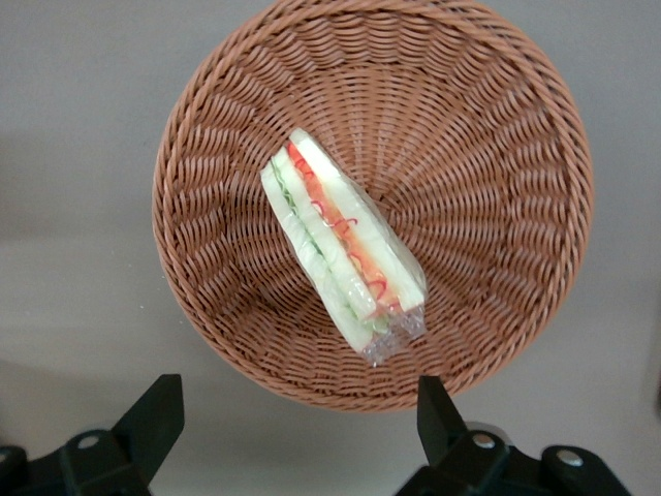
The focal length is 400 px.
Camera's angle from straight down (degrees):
16 deg
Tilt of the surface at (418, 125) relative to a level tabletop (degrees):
2 deg
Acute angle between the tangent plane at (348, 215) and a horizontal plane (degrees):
43 deg
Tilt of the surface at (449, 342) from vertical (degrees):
31 deg
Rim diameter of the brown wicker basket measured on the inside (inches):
10.9 inches
